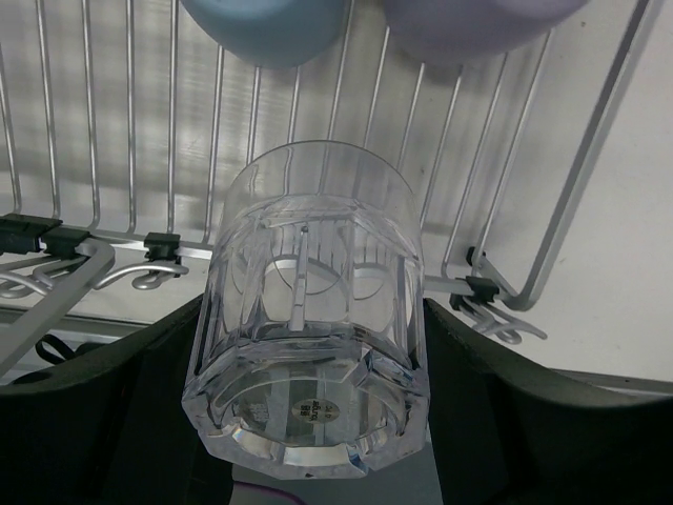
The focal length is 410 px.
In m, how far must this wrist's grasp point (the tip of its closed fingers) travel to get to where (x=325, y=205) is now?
0.043

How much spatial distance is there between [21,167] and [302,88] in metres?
0.209

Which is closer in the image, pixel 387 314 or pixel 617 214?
pixel 387 314

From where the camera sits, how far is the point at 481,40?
6.47 inches

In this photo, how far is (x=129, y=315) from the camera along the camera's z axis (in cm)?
34.5

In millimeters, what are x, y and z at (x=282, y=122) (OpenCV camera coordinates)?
(-37, -94, 291)

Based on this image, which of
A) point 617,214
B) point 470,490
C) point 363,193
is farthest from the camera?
point 617,214

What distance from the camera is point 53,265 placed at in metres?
0.215

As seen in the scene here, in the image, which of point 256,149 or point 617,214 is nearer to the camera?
point 256,149

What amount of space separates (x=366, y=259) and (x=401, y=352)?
0.088ft

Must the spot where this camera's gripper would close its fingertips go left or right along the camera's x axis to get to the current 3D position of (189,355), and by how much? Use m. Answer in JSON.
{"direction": "left", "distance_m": 0.034}

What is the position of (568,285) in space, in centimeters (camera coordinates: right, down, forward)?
(20.5, 2.7, 36.0)

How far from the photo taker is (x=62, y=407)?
62 millimetres

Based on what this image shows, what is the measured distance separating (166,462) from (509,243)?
1.014 feet

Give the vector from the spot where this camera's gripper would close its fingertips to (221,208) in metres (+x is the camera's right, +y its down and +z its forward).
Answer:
(-0.081, -0.053, 0.165)

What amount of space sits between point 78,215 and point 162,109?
0.348 feet

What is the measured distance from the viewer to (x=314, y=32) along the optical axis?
0.171 m

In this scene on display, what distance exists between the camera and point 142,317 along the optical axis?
347mm

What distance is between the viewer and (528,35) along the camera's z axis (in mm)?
152

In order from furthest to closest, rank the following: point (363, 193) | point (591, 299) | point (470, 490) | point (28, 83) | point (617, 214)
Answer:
point (591, 299) > point (617, 214) > point (28, 83) > point (363, 193) > point (470, 490)

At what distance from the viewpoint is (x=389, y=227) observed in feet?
0.413

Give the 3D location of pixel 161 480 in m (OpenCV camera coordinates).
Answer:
(-0.042, 0.054, 0.098)

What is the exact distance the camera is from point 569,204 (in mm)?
225

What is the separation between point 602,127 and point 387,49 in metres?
0.143

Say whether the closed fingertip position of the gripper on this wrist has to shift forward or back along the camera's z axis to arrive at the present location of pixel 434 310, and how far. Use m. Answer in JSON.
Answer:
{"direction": "back", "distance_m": 0.022}

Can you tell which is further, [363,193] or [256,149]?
[256,149]

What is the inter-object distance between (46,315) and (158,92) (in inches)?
6.78
